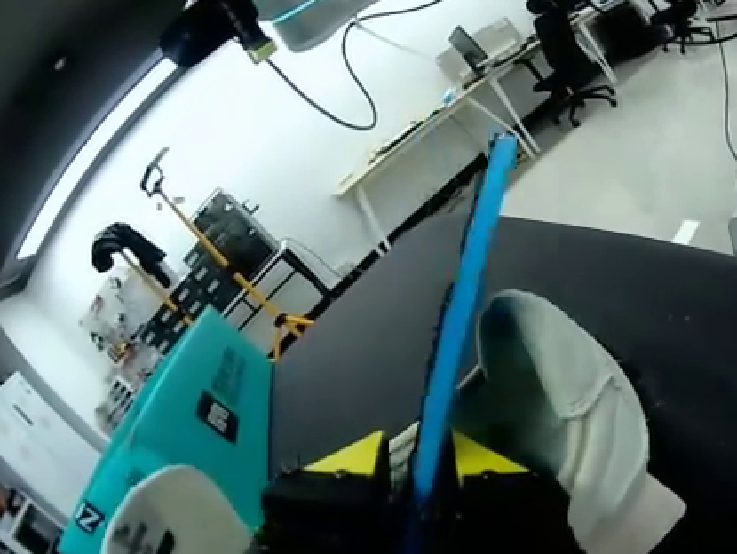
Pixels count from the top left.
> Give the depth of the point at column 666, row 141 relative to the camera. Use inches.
59.3 inches
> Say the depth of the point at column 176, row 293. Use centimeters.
254.1 centimeters
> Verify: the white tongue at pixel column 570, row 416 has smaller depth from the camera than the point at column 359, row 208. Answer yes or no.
Yes
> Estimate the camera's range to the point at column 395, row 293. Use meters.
0.499 meters
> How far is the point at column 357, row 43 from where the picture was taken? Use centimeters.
275.6 centimeters
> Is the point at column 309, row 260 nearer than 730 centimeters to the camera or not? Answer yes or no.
Yes
